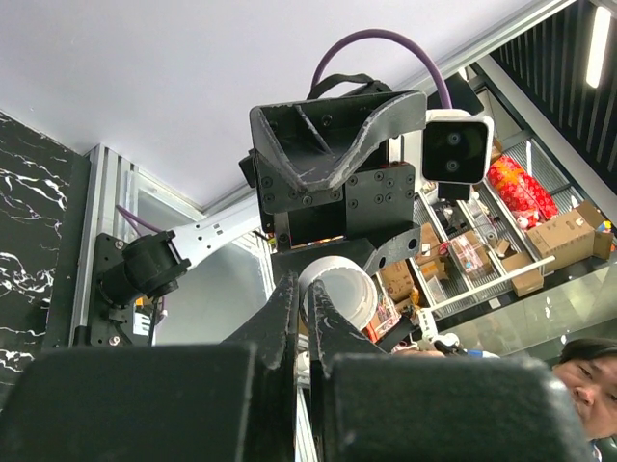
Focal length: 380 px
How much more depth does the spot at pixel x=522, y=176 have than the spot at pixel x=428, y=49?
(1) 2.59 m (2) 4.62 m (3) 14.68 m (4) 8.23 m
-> (1)
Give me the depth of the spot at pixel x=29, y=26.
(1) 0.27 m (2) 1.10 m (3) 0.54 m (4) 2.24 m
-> (3)
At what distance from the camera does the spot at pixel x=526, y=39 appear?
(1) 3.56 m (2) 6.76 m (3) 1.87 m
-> (1)
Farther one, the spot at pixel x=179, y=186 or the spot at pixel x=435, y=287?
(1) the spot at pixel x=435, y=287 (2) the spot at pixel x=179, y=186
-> (1)
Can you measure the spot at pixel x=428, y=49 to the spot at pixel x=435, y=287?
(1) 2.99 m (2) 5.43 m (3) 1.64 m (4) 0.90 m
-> (1)
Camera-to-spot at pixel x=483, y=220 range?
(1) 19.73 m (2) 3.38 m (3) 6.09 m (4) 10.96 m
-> (2)
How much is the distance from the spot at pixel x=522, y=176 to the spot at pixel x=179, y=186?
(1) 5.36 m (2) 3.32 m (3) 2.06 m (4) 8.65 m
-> (2)
